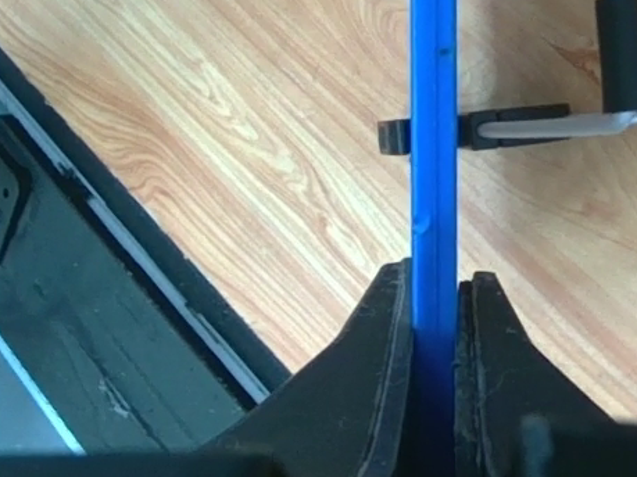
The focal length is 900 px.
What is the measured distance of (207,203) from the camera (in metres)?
0.450

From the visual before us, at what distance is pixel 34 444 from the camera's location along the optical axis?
0.587 meters

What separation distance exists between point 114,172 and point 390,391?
42.2 cm

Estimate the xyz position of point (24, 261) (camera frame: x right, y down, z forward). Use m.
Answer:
(-0.173, 0.013, 0.563)

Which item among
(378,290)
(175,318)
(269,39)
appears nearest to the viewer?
(378,290)

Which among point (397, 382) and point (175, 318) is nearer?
point (397, 382)

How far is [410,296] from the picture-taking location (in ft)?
0.401

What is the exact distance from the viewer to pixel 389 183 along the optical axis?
1.219 feet

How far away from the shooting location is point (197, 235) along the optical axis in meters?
0.460

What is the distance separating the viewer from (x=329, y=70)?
15.11 inches

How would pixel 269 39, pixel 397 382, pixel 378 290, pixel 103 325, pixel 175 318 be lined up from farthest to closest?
pixel 103 325 > pixel 175 318 > pixel 269 39 > pixel 378 290 > pixel 397 382

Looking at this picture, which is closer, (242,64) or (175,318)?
(242,64)

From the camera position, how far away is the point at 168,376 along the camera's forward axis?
19.33 inches

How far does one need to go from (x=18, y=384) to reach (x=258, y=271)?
9.08 inches

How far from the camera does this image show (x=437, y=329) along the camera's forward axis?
11.2 cm

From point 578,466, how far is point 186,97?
42.9 cm

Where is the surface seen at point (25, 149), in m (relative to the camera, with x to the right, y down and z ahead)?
(-0.170, -0.054, 0.550)

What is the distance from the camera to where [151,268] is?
495 millimetres

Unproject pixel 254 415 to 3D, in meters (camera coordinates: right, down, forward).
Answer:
(-0.006, 0.017, 0.090)

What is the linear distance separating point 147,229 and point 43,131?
4.09 inches

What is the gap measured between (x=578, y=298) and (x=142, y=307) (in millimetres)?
257

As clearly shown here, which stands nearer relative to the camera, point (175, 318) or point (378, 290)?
point (378, 290)

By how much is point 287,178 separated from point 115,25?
14.0 cm
